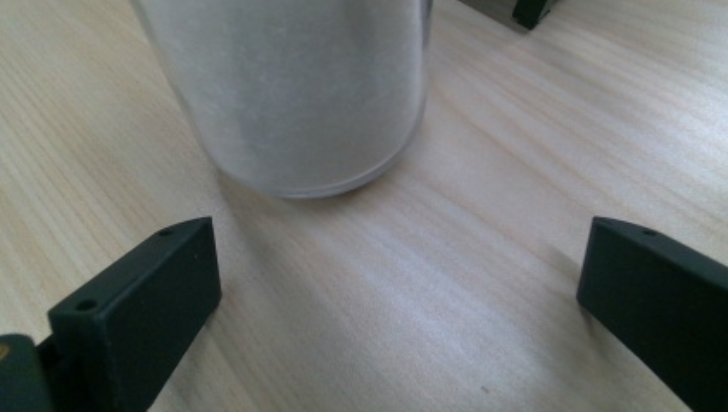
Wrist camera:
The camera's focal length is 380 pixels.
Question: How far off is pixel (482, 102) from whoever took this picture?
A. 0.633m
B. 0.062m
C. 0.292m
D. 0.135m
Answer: D.

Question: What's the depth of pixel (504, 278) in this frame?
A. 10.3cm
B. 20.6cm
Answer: A.

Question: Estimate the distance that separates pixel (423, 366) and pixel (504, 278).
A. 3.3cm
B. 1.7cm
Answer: A.

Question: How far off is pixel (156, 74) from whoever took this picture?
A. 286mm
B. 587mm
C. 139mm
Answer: C.

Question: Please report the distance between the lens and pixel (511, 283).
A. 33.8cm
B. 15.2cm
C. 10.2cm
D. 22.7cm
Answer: C.

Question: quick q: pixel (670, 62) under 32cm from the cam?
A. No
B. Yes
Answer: B.

